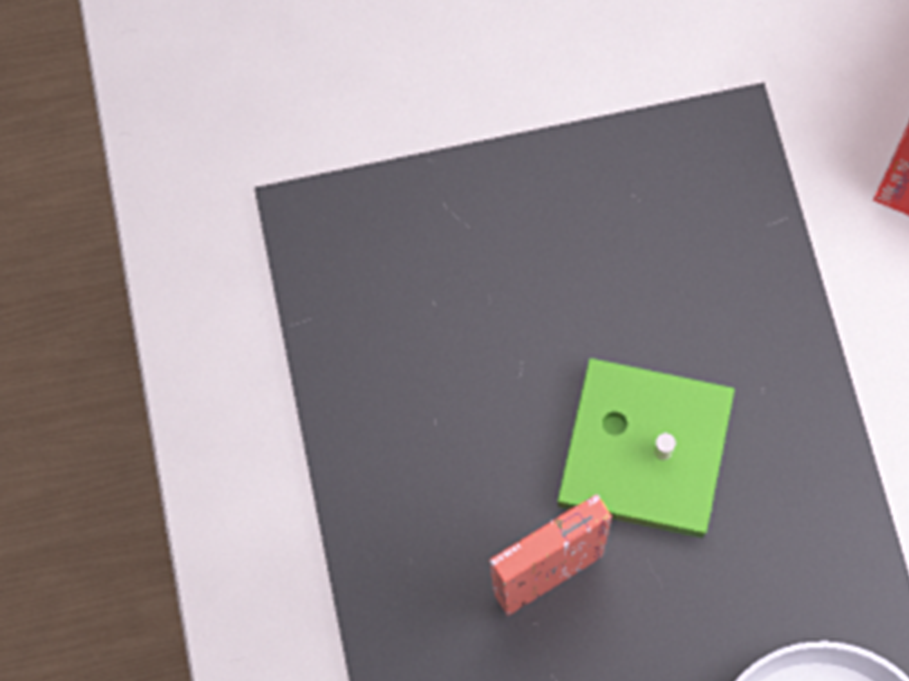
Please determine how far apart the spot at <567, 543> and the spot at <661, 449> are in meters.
0.103
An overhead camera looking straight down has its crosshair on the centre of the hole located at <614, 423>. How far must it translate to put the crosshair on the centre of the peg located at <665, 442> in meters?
0.030
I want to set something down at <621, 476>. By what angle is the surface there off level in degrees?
0
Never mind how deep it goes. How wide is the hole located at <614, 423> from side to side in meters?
0.014
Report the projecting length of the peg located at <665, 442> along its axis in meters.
0.018
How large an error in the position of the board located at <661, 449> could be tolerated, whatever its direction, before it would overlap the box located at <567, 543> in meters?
0.012
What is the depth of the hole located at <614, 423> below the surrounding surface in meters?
0.011
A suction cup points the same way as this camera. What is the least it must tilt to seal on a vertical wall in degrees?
70
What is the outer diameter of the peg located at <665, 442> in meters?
0.010
